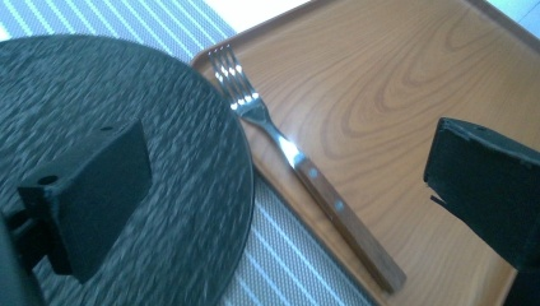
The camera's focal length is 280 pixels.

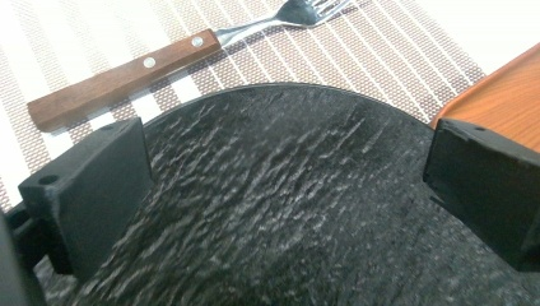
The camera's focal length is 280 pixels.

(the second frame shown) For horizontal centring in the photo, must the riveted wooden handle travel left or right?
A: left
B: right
B

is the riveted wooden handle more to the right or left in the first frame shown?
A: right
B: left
A

